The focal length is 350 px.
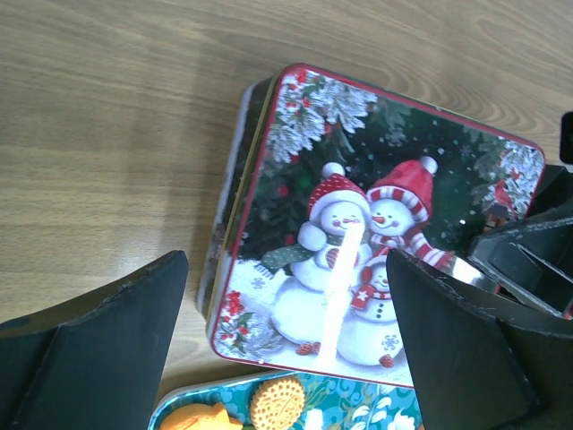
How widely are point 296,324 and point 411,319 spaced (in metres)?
0.091

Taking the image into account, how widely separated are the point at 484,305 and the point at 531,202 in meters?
0.162

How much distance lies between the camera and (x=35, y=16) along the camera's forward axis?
0.175m

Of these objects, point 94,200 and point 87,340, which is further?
point 94,200

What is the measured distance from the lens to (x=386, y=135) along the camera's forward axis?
0.190 m

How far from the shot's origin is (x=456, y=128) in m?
0.195

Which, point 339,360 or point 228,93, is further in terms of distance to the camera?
point 228,93

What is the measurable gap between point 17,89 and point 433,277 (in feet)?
0.698

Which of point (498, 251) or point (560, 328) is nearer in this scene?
point (560, 328)

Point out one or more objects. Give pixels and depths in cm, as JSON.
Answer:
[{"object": "orange cookie", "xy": [276, 403], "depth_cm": 27.4}, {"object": "lid", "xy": [385, 224], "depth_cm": 19.7}]

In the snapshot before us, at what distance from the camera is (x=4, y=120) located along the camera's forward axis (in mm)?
176

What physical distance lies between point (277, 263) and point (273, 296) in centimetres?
1.9

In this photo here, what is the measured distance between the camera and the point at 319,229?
0.192m

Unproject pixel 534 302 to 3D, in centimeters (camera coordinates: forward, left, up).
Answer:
(20.6, -14.5, -5.0)

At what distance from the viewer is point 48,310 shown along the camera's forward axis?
87mm

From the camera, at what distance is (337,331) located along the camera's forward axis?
8.02 inches

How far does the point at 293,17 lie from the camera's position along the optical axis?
240 millimetres

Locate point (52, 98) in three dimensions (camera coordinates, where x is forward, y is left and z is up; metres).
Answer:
(0.184, 0.126, 0.064)
